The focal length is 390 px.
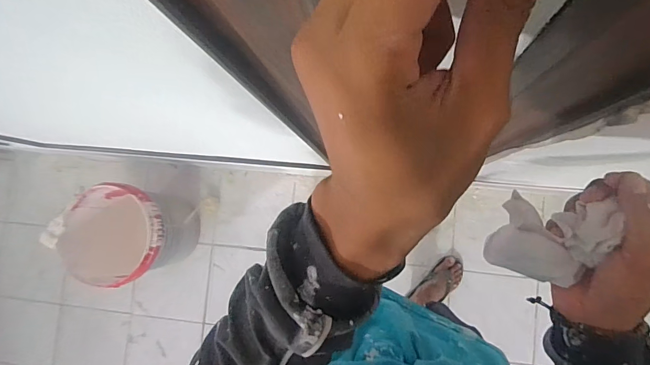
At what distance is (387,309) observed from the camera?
55.1 cm

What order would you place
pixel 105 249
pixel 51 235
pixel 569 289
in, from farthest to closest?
1. pixel 105 249
2. pixel 51 235
3. pixel 569 289

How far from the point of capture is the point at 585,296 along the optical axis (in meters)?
0.304

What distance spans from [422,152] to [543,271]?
25.5 cm

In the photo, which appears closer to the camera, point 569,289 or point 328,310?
point 328,310

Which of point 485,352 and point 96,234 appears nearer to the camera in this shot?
point 485,352

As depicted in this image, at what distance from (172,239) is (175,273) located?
0.493ft

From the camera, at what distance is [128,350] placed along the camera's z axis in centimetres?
155.9

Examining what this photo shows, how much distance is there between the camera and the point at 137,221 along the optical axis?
59.71 inches

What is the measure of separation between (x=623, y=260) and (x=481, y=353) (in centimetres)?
31.7

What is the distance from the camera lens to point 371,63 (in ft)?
0.344

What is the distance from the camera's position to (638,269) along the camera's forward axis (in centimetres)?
27.3

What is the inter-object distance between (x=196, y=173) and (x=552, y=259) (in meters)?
1.472

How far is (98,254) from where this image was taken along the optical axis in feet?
4.686

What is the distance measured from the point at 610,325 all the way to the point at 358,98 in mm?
301

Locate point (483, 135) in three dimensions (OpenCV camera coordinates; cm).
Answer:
(5.5, -1.6, 13.2)

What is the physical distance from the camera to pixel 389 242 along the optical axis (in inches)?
6.72

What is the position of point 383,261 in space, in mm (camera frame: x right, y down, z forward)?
(27, 36, 178)

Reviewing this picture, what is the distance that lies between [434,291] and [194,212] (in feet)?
3.218

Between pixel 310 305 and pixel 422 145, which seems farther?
pixel 310 305

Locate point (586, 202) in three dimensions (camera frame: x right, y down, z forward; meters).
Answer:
(0.211, 0.016, 0.304)

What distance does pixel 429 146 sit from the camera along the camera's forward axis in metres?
0.129

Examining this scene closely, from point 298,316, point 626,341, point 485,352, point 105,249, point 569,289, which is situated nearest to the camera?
point 298,316
